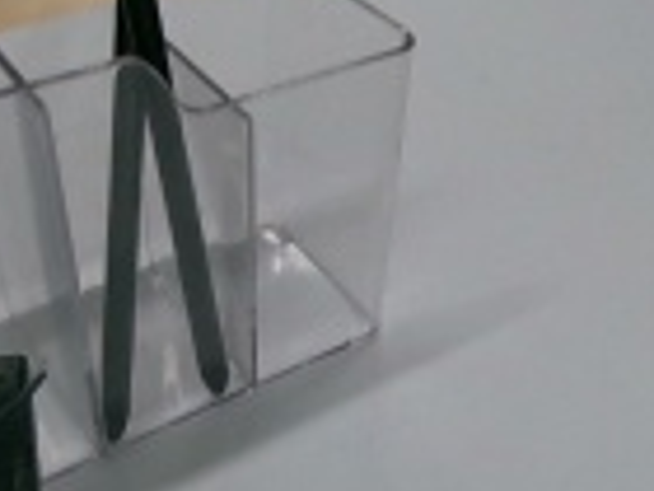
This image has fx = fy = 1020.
**Question:** Is the spot at pixel x=646, y=479 nearer to the point the photo was taken from than the spot at pixel x=221, y=119?
A. No
B. Yes
**Answer:** A.

**Question:** Quick one: depth of the spot at pixel x=609, y=441?
A. 11.3cm
B. 24.9cm
C. 54.6cm
**Answer:** B.

**Question:** What depth does the camera see the spot at pixel x=371, y=11 at?
A. 43.1cm
B. 12.4cm
C. 23.1cm
D. 80.3cm
**Answer:** C.

**Question:** Judging from the image, how far is the spot at pixel x=609, y=441 from the spot at pixel x=371, y=11?
A. 6.3cm
B. 11.8cm
**Answer:** B.

**Question:** From the camera, how far is the spot at pixel x=277, y=264?
A. 64.1cm
B. 23.5cm
C. 38.8cm
**Answer:** B.

